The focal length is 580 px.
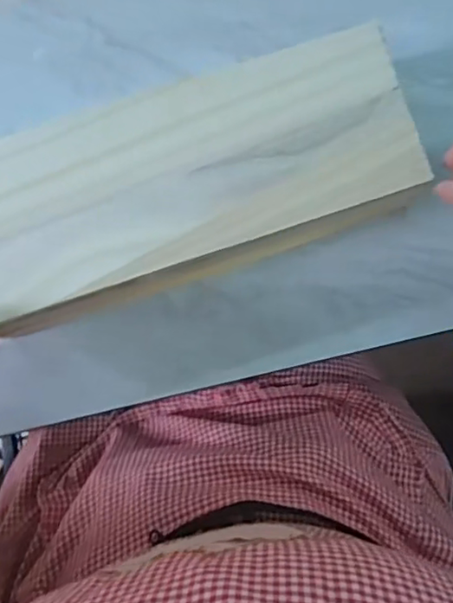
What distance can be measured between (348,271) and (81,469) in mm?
242

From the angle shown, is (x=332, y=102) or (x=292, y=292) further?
(x=292, y=292)

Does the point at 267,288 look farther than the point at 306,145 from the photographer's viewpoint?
Yes

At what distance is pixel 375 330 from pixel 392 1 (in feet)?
0.765

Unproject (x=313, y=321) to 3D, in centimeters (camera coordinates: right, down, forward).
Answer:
(6.0, 1.3, 38.9)

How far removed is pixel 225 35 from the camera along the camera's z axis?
413 mm

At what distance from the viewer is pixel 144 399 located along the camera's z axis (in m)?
0.389

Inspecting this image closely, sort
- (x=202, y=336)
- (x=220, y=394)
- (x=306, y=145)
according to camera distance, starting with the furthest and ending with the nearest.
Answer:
(x=220, y=394) > (x=202, y=336) > (x=306, y=145)

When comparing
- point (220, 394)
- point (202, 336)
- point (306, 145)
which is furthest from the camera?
point (220, 394)

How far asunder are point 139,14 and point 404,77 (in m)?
0.190

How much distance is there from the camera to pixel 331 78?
33.6cm

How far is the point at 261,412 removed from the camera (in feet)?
1.431

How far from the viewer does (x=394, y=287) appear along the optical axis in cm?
38.5

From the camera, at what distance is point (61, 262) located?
0.346 m

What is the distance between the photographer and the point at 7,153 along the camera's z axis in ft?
1.151

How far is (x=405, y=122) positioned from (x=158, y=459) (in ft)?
0.873

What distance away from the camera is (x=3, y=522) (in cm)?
42.8

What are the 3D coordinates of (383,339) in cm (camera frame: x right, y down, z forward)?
(10.7, 2.6, 38.5)

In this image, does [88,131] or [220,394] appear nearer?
[88,131]

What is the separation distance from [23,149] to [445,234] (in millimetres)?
267

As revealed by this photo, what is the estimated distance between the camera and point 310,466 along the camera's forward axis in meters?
0.368

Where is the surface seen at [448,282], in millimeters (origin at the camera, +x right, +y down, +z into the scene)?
(149, -13, 378)
